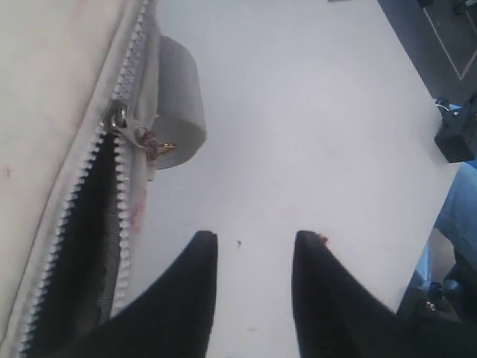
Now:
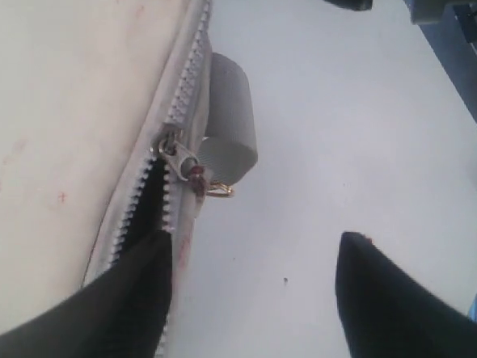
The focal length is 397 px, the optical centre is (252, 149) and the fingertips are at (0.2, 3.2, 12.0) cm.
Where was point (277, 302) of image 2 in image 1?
[231, 265]
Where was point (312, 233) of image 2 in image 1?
[265, 195]
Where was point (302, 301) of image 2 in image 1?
[256, 263]
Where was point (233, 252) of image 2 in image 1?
[185, 218]
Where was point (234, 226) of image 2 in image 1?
[185, 192]
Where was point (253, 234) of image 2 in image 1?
[205, 199]
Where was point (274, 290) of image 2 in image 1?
[228, 253]
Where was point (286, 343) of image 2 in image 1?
[241, 305]
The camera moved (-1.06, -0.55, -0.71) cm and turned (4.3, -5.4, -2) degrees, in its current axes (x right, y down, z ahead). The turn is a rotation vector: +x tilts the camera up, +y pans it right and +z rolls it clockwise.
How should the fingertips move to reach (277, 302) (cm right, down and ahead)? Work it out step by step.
In image 1: (231, 265)
Lens distortion: small
Corrected for the turn = (231, 265) rotated by (-4.3, 5.4, 2) degrees = (264, 298)
Disparity in x = 264 − 277 = -13 px
Pixels from centre = 264 − 252 = 12 px
Depth = (focal length × move right − pixels from centre × move ahead) / disparity = (397 × (-1.06) − 12 × (-0.71)) / (-13) = (-420.82 − (-8.52)) / (-13) = -412.3 / (-13) = 31.7 cm
Right of the camera = (x − centre x) × depth / focal length = (277 − 252) × 31.7 / 397 = 2.0 cm
Down from the camera = (y − centre y) × depth / focal length = (302 − 149) × 31.7 / 397 = 12.2 cm
Offset = (right, down, depth) − fingertips = (2.0, 12.2, 31.7) − (0.2, 3.2, 12.0) = (1.8, 9.0, 19.7) cm
Between the fingers? no
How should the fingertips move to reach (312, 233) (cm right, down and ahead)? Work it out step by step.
In image 1: (265, 195)
Lens distortion: small
Corrected for the turn = (265, 195) rotated by (-4.3, 5.4, 2) degrees = (301, 227)
Disparity in x = 301 − 312 = -11 px
Pixels from centre = 301 − 252 = 49 px
Depth = (focal length × move right − pixels from centre × move ahead) / disparity = (397 × (-1.06) − 49 × (-0.71)) / (-11) = (-420.82 − (-34.79)) / (-11) = -386.03 / (-11) = 35.1 cm
Right of the camera = (x − centre x) × depth / focal length = (312 − 252) × 35.1 / 397 = 5.3 cm
Down from the camera = (y − centre y) × depth / focal length = (233 − 149) × 35.1 / 397 = 7.4 cm
Offset = (right, down, depth) − fingertips = (5.3, 7.4, 35.1) − (0.2, 3.2, 12.0) = (5.1, 4.2, 23.1) cm
Between the fingers? no
